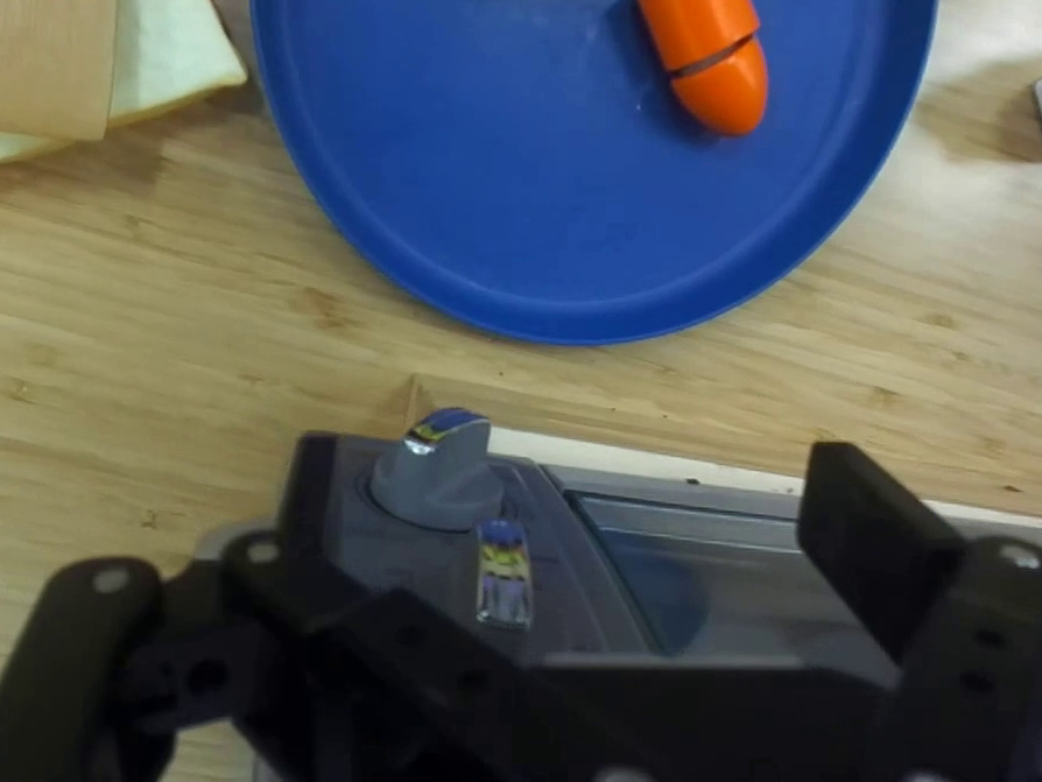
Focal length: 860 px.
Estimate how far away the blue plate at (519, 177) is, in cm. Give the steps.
True span ~ 22.7 cm
Opposite edges: (287, 143), (892, 143)
Span in pixels = 892 - 287 = 605 px
Depth = focal length * true span / span in pixels = 860 * 22.7 / 605 = 32.3 cm
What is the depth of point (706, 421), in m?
0.353
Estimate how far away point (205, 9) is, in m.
0.277
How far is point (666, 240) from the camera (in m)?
0.332
